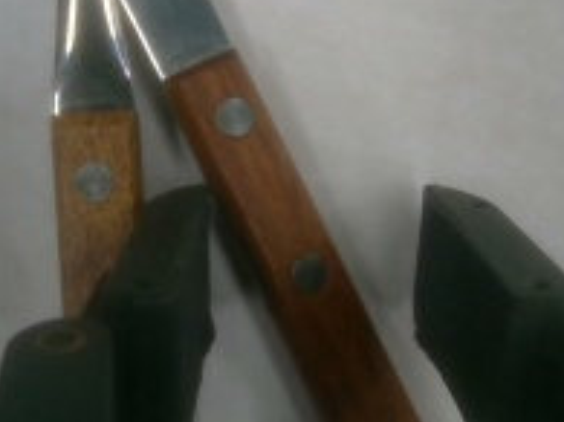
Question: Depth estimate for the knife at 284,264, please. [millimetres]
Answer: Roughly 100 millimetres from the viewpoint.

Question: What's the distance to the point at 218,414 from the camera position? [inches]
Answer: Maybe 4.6 inches.

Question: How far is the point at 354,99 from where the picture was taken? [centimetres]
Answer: 11.1 centimetres.

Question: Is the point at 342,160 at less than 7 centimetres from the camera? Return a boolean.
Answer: false

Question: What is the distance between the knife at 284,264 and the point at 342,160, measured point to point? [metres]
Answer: Close to 0.024 metres.

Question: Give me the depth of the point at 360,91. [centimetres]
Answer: About 11.1 centimetres from the camera.

